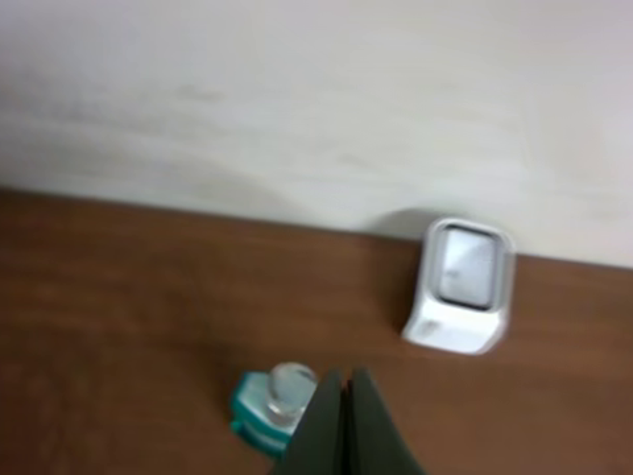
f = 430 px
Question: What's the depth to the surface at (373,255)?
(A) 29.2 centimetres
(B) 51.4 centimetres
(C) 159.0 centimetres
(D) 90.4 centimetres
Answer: (B) 51.4 centimetres

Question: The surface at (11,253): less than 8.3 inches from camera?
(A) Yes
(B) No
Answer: (B) No

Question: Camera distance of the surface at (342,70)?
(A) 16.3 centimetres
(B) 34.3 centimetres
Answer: (B) 34.3 centimetres

